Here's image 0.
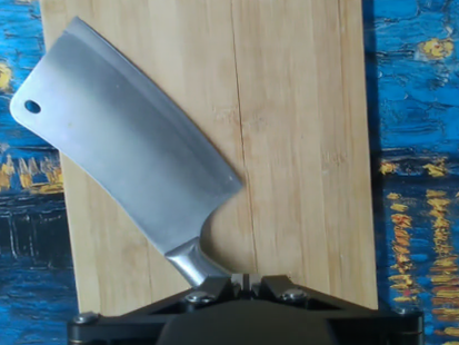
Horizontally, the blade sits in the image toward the left.
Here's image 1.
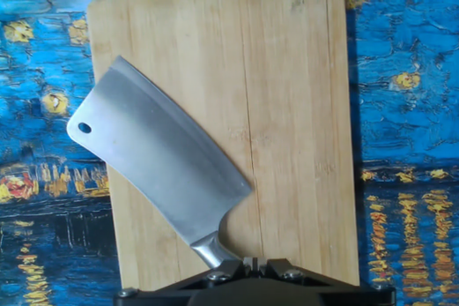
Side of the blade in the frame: left.
